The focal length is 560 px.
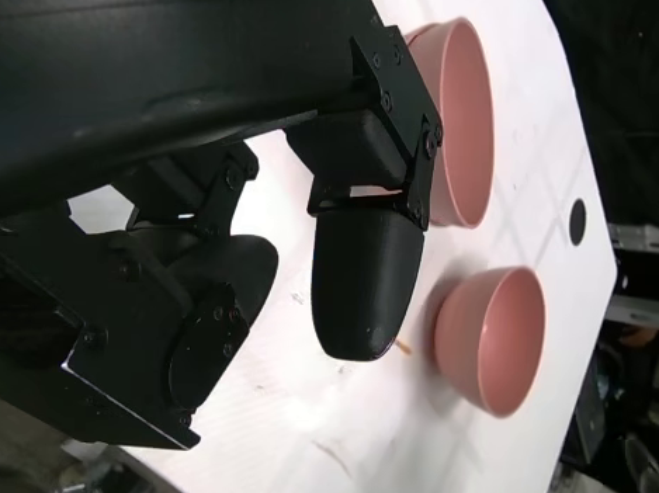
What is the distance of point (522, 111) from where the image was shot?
1.747 ft

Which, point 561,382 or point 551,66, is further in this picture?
point 561,382

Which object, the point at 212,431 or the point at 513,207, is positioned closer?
the point at 212,431

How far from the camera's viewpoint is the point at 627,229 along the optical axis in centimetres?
112.8

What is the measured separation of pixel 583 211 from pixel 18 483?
69.1 centimetres

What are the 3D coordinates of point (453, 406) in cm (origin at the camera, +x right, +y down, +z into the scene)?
(10.9, 14.1, 48.4)

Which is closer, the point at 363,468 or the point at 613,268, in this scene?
the point at 363,468

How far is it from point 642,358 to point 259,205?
1.65 metres

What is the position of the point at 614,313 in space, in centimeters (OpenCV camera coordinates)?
(76.8, 18.2, 145.4)

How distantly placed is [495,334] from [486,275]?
0.09m

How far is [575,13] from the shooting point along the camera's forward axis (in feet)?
2.78

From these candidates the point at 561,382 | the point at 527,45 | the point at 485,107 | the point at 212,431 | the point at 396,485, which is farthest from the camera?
the point at 561,382

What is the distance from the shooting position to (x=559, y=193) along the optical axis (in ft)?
2.05

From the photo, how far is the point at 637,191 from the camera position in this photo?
1046 mm

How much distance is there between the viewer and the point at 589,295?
737mm

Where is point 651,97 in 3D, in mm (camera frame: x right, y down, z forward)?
(539, -250, 893)

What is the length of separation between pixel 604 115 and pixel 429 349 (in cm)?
73.0

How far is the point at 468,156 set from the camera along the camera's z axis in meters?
0.37

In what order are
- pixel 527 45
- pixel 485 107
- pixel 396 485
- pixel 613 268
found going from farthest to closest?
pixel 613 268 → pixel 527 45 → pixel 396 485 → pixel 485 107

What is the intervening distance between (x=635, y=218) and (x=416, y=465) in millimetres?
883

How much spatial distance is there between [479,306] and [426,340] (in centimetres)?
6.4

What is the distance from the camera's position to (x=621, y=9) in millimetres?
807

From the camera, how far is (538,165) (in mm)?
572
